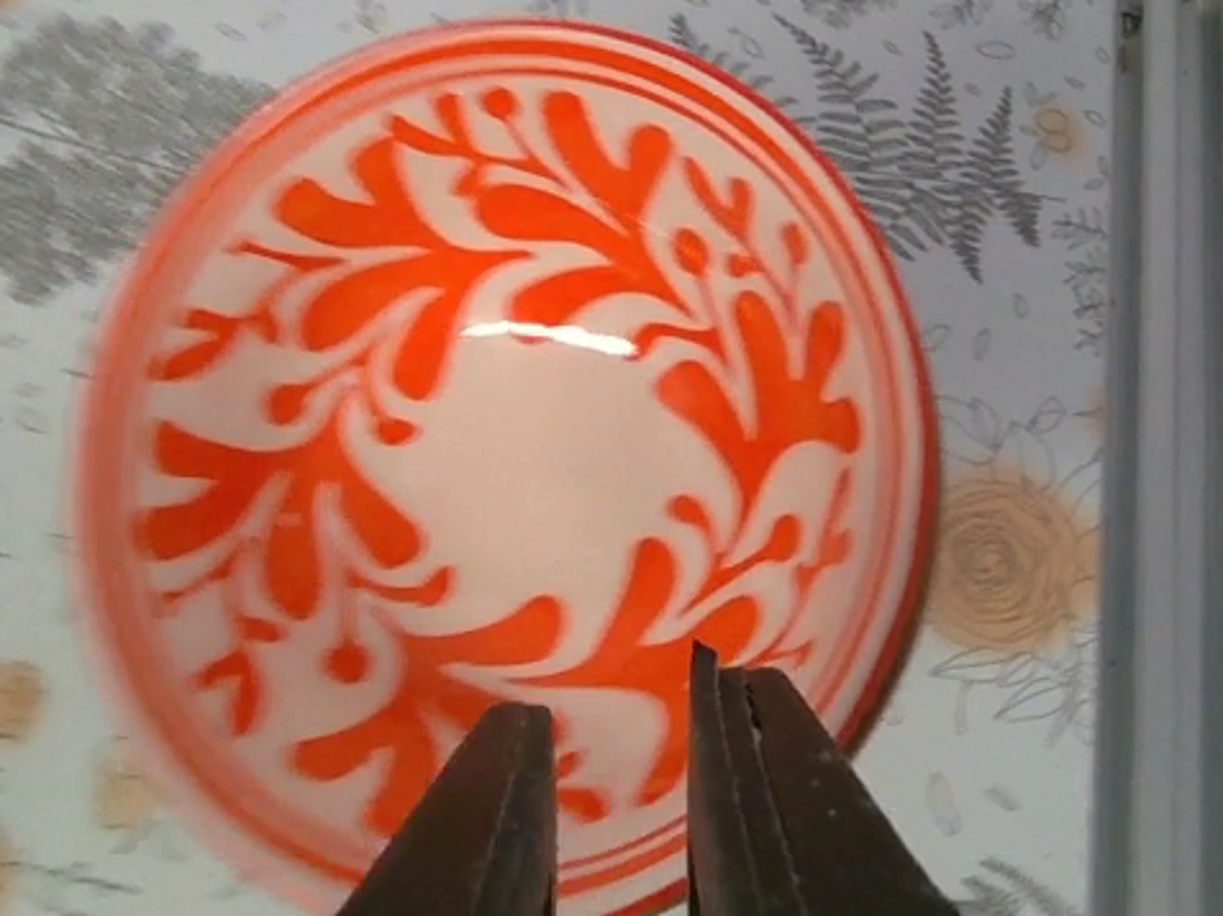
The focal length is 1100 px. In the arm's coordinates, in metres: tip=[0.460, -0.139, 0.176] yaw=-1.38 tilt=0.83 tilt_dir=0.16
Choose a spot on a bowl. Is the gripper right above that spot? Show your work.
Bowl: pixel (511, 424)
Going straight down, the gripper lands at: (607, 783)
Offset right in the image ~ -0.016 m
Offset up in the image ~ 0.055 m
Image right, in the arm's axes = (cos(yaw), sin(yaw)) = (cos(-1.38), sin(-1.38)) = (0.190, -0.982)
Image up, in the arm's axes = (-sin(yaw), cos(yaw)) = (0.982, 0.190)
Move = offset right * image right + offset up * image up = -0.016 * (0.190, -0.982) + 0.055 * (0.982, 0.190) = (0.051, 0.026) m
Goal = tip + move = (0.460, -0.139) + (0.051, 0.026) = (0.511, -0.113) m
Distance to move = sqrt(0.051**2 + 0.026**2) = 0.057 m
Lined up (within 0.02 m)? 0.057 >= 0.02, so no
